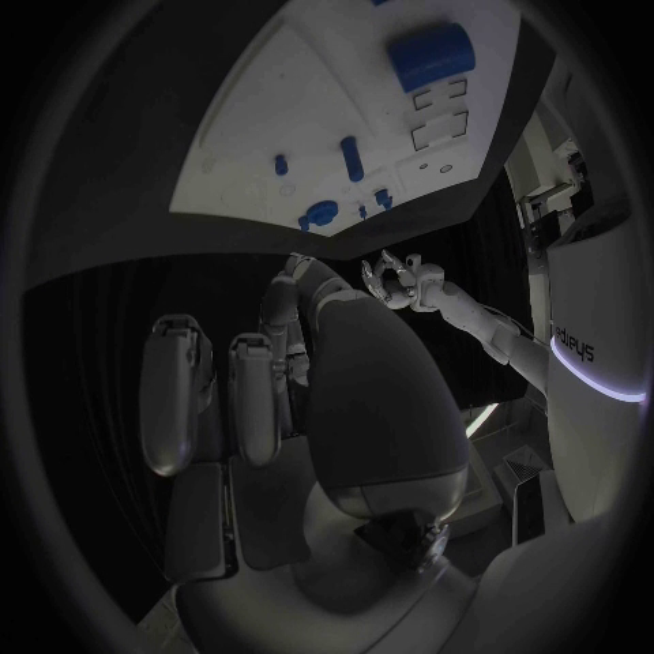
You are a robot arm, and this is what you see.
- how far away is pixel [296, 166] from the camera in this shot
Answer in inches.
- 7.0in
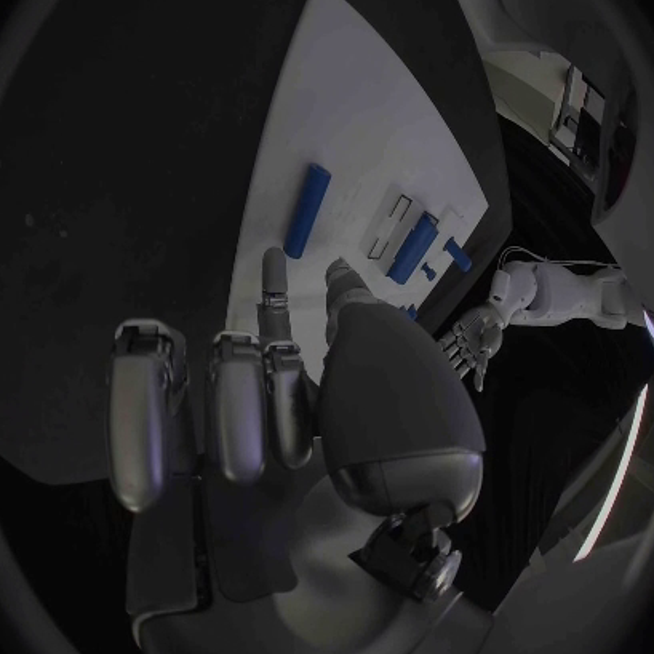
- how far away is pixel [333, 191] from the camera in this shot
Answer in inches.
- 5.5in
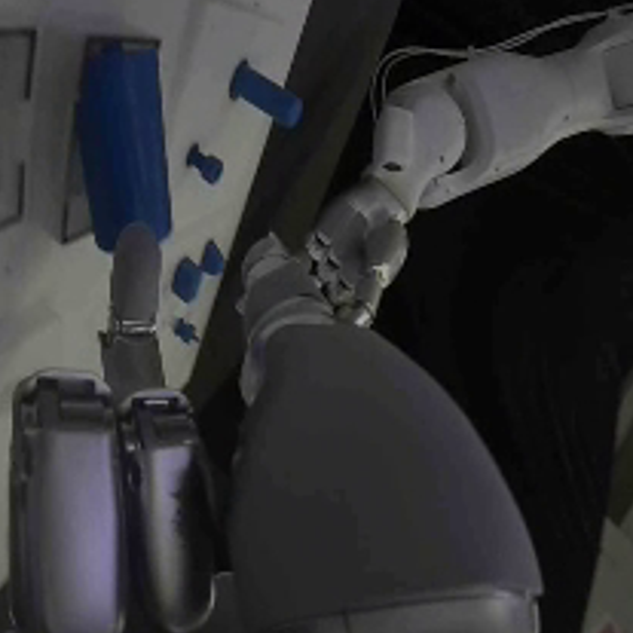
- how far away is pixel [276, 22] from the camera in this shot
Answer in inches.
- 10.4in
